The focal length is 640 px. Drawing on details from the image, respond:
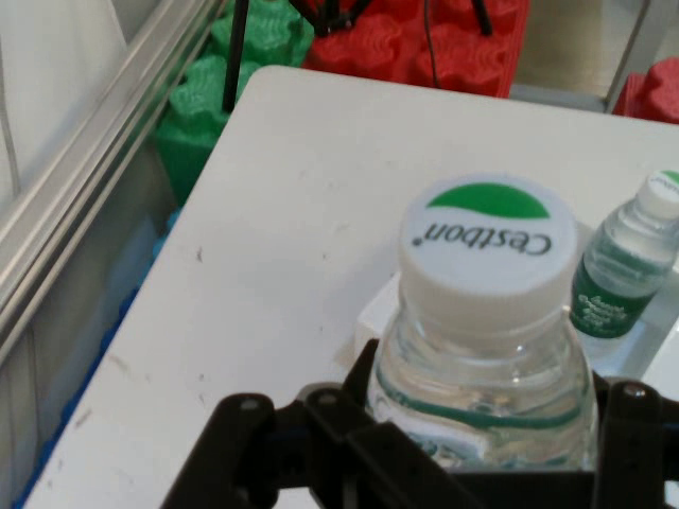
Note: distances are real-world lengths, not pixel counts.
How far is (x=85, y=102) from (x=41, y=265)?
238mm

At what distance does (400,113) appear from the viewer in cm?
74.9

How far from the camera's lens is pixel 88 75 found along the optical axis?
771 mm

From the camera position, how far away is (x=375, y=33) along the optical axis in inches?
36.53

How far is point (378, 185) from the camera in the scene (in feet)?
2.243

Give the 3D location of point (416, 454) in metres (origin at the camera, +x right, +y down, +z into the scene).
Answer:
(0.013, 0.034, 0.108)

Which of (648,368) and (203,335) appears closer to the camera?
(648,368)

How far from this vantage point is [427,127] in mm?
735

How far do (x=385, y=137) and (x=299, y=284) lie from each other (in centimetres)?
21.9

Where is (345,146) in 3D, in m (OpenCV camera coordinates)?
(0.005, -0.120, 0.719)

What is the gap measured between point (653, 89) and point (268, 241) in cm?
54.7

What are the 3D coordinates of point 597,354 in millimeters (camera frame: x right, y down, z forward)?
(220, 86, 554)

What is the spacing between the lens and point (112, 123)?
754 millimetres

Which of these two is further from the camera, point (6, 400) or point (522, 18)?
point (522, 18)

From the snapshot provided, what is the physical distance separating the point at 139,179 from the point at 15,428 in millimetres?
350

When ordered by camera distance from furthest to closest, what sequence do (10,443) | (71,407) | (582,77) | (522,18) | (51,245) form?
(582,77), (522,18), (71,407), (10,443), (51,245)

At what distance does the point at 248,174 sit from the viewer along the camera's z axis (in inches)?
27.42

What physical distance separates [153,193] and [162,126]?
0.354ft

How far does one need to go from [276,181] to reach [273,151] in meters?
0.047

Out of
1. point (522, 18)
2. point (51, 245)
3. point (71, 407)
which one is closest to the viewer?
point (51, 245)

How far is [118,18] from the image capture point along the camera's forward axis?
0.821 meters

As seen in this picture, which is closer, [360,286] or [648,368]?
[648,368]

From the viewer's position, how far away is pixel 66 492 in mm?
500
